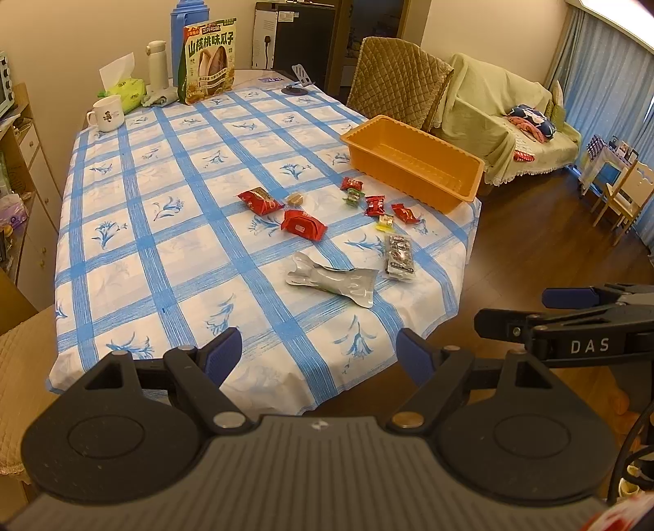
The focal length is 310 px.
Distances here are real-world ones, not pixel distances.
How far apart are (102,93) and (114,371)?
3.110ft

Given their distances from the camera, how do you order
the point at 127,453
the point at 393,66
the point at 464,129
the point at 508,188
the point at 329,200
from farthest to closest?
the point at 508,188, the point at 464,129, the point at 393,66, the point at 329,200, the point at 127,453

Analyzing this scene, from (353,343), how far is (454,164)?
49.1 cm

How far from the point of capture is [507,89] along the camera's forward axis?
7.232 feet

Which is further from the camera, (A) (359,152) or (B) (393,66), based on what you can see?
(B) (393,66)

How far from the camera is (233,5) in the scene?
1.07m

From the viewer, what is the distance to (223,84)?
800 mm

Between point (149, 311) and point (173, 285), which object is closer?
point (149, 311)

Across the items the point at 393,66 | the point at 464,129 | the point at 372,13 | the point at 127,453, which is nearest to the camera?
the point at 127,453

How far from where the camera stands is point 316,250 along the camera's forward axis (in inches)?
16.95

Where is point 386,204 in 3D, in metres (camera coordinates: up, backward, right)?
(0.096, -0.526, 0.120)

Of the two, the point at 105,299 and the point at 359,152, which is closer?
the point at 105,299

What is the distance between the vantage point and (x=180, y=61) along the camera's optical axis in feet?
2.09

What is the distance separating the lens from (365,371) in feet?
1.13

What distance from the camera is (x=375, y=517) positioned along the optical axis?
0.03 m

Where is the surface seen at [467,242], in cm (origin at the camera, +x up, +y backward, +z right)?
(2.9, -49.6, 26.4)

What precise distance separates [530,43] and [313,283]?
3937mm

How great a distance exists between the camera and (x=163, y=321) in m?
0.32

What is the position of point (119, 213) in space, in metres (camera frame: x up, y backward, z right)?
(0.076, -0.430, -0.335)

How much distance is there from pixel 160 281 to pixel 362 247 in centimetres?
28.7

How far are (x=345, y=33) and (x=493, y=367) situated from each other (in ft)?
10.93

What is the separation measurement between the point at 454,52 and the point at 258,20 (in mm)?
1682

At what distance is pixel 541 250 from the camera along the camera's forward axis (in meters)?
1.74
